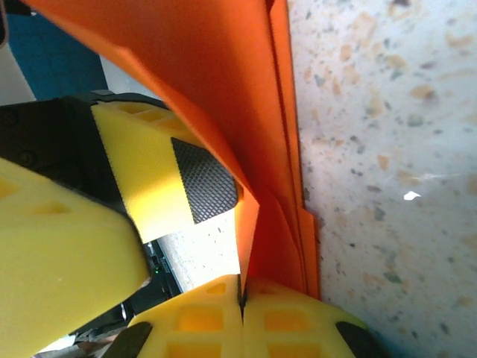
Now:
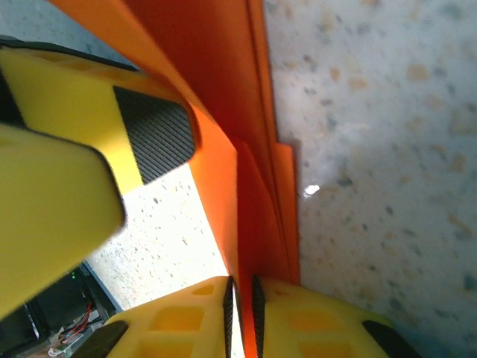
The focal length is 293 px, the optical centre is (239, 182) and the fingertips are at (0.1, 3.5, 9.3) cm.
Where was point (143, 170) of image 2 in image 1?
[194, 211]
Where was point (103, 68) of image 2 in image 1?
[170, 118]
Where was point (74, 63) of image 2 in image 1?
[148, 113]
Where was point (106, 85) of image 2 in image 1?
[166, 136]
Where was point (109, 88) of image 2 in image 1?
[168, 139]
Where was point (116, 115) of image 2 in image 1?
[173, 161]
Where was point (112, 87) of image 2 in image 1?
[170, 138]
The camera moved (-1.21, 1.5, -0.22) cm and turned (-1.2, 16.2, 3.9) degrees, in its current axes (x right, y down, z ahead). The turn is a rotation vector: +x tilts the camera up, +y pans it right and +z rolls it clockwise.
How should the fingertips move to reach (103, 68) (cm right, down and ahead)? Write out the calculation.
Same point in image 1: (170, 118)
Lens distortion: small
Corrected for the turn = (170, 118) rotated by (1.2, -16.2, -3.9) degrees = (68, 112)
Shift in y = 112 − 68 = 44 px
Pixels from centre = 112 − 182 = -70 px
Depth = (focal length × move down − pixels from centre × move ahead) ÷ shift = (293 × 1.5 − (-70) × (-0.22)) ÷ 44 = (439.5 − 15.4) ÷ 44 = 424.1 ÷ 44 = 9.6 cm
Right of the camera = (x − centre x) × depth ÷ focal length = (103 − 239) × 9.6 ÷ 293 = -4.5 cm
Down from the camera = (y − centre y) × depth ÷ focal length = (68 − 182) × 9.6 ÷ 293 = -3.7 cm
Offset = (right, down, depth) − fingertips = (-4.5, -3.7, 9.6) − (0.1, 3.5, 9.3) = (-4.6, -7.2, 0.3) cm
Between the fingers? no
